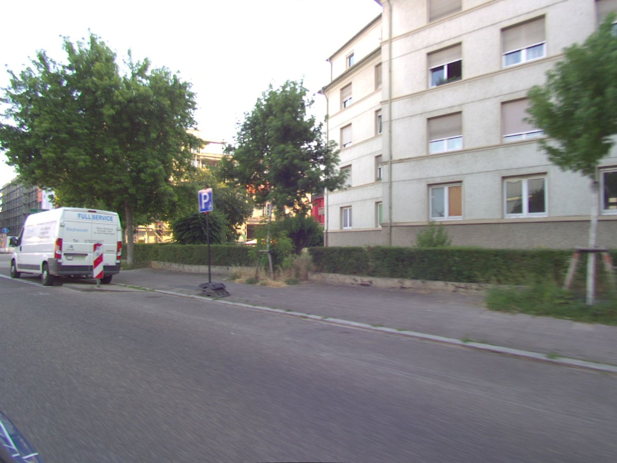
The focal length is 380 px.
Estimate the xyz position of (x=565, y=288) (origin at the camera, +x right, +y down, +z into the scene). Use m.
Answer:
(5.18, 1.11, 7.82)

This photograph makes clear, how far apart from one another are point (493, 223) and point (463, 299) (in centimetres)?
784

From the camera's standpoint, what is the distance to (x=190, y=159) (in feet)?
62.8

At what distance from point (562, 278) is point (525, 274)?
2.33ft

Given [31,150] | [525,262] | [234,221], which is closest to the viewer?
[525,262]

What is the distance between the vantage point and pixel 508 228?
1560cm

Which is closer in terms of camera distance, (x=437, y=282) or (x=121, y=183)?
(x=437, y=282)

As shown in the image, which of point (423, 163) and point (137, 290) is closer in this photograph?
point (137, 290)

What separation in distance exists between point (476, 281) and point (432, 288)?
1.08m

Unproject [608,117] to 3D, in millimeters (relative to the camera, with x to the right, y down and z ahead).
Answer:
(5748, -2122, 7431)

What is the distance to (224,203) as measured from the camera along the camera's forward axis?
37.5 metres

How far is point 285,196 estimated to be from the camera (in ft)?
38.9

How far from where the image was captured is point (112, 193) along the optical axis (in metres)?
18.7

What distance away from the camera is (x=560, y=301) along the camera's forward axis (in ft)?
24.5

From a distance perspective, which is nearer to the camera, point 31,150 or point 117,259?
point 117,259

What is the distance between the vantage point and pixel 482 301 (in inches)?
360

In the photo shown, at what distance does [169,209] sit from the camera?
20.4 m

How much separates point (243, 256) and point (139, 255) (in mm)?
8735

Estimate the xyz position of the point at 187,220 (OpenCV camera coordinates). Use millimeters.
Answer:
(-7849, -663, 24927)

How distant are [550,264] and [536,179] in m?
11.3

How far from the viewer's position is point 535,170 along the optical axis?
15036mm

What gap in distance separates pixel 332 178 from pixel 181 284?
6.33 metres

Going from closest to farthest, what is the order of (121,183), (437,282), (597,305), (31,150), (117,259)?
(597,305) → (437,282) → (117,259) → (31,150) → (121,183)
